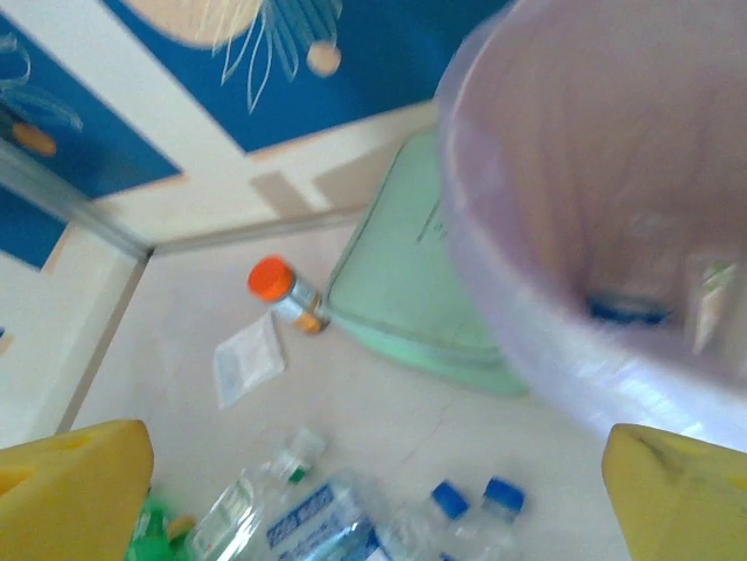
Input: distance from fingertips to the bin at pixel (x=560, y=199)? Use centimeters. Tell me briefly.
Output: approx 27.1cm
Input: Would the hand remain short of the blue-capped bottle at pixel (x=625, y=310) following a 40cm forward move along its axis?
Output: Nope.
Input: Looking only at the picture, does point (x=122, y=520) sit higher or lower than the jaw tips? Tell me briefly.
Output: In the picture, point (x=122, y=520) appears lower than the jaw tips.
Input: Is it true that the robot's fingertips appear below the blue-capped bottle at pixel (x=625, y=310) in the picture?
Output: Yep.
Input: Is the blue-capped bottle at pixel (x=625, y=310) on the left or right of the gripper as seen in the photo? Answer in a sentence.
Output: It's right for the blue-capped bottle at pixel (x=625, y=310).
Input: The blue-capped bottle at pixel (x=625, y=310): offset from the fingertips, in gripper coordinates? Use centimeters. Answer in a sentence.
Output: Shift 18.4cm to the right, 9.9cm down and 22.4cm forward.
